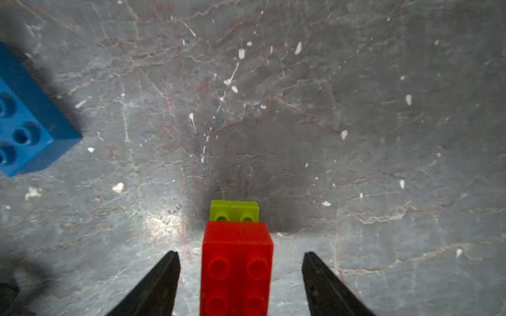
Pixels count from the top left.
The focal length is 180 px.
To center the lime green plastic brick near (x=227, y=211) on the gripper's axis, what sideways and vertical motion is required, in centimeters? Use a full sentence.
You point straight at the lime green plastic brick near (x=227, y=211) after moving 1.1cm to the left and 1.4cm up.

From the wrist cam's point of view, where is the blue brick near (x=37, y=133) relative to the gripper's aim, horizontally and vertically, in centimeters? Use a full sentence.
Centering the claw on the blue brick near (x=37, y=133) means moving it 10.4cm to the left and 5.9cm up.

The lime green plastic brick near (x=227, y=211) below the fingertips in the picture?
No.

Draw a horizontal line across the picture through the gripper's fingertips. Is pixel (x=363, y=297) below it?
Yes.

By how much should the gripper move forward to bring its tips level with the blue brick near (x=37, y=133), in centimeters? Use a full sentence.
To be level with the blue brick near (x=37, y=133), the gripper must still advance 2.1cm.

